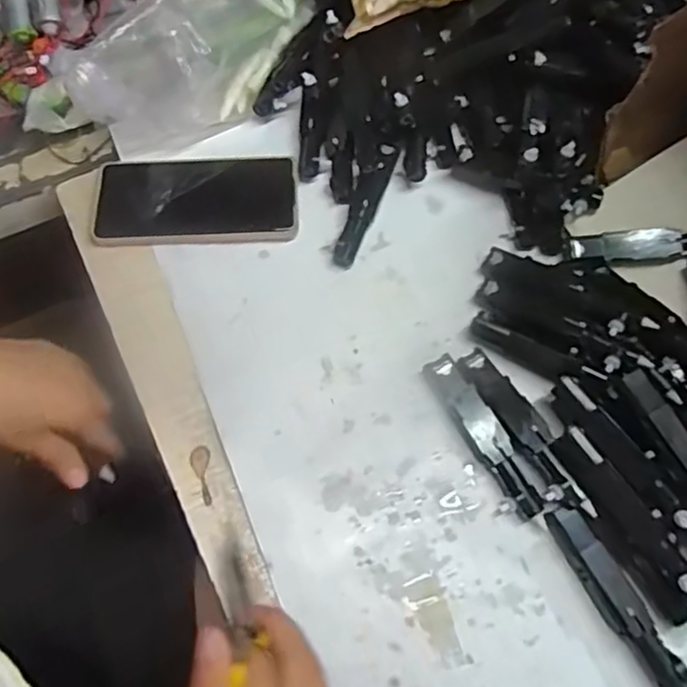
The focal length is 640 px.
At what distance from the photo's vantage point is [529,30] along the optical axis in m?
0.494

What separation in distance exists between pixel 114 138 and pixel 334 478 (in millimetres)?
348

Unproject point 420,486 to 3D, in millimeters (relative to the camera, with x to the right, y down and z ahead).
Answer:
(52, 95, 453)

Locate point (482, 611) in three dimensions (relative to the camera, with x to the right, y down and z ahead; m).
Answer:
(0.088, 0.166, 0.431)

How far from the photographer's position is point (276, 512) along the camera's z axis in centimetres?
44.4

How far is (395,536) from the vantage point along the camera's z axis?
17.44 inches

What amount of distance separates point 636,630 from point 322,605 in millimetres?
189

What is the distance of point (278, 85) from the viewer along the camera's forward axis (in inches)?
20.73

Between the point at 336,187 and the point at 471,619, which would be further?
the point at 336,187

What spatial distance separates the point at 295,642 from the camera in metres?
0.347

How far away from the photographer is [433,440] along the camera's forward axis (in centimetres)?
46.4

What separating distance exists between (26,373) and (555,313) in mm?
363

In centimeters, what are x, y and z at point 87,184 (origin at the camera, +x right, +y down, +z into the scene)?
(-21.7, -13.6, 52.2)

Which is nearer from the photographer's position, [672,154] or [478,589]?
[478,589]

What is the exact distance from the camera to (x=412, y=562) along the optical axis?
0.439 meters

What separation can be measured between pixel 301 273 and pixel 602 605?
30.2 cm

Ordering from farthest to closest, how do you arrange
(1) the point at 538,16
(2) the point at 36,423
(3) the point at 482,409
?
1. (1) the point at 538,16
2. (3) the point at 482,409
3. (2) the point at 36,423

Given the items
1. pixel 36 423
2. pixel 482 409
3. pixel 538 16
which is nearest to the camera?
pixel 36 423

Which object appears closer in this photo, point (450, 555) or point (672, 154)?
point (450, 555)

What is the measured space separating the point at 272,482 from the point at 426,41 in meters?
0.395

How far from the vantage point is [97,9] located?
51.0 centimetres

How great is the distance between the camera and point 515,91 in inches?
20.20

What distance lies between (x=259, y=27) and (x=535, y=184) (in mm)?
270
